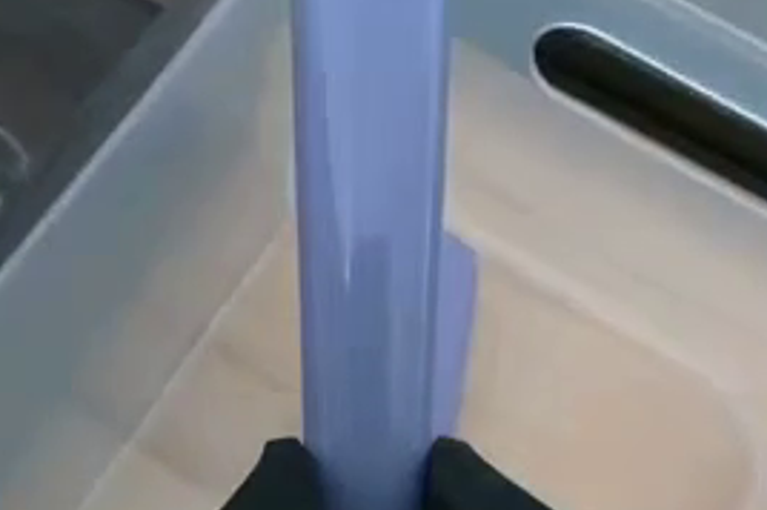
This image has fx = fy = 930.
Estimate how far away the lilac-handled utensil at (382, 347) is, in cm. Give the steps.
Actual size ≈ 1.4 cm
Opposite edges: (302, 349), (437, 347)
Size in the image = sqrt((437 - 302)^2 + (349 - 347)^2) = 135 px
Distance from the camera = focal length * actual size / size in the image = 930 * 1.4 / 135 = 9.6 cm
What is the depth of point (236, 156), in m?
0.22
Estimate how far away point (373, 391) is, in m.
0.10
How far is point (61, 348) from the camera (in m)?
0.20
